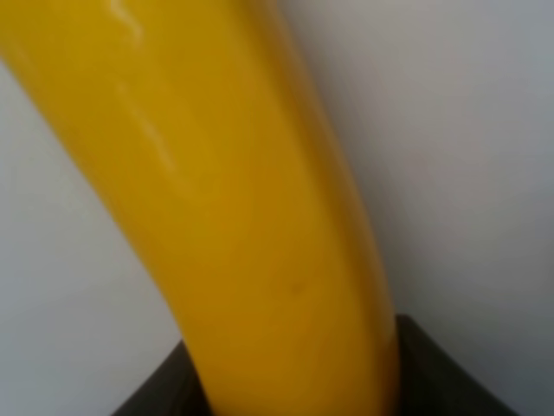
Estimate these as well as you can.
How much distance separates the camera from point x=541, y=179? Tell me briefly.
Point x=541, y=179 has a depth from the camera of 11.7 cm.
How much distance separates the camera from point x=428, y=120? Tell me briefly.
Point x=428, y=120 has a depth from the camera of 10.9 cm.
How much distance separates the camera from point x=113, y=229? Tell me briefly.
Point x=113, y=229 has a depth from the camera of 11.4 cm.
How much distance separates the camera from point x=377, y=68? Tell me briefly.
Point x=377, y=68 has a depth from the camera of 10.3 cm.
How much distance separates the camera from point x=508, y=389? Tell me briefly.
Point x=508, y=389 has a depth from the camera of 14.4 cm.
How much distance separates the camera from point x=390, y=93? Tell me briefly.
Point x=390, y=93 has a depth from the camera of 10.6 cm.
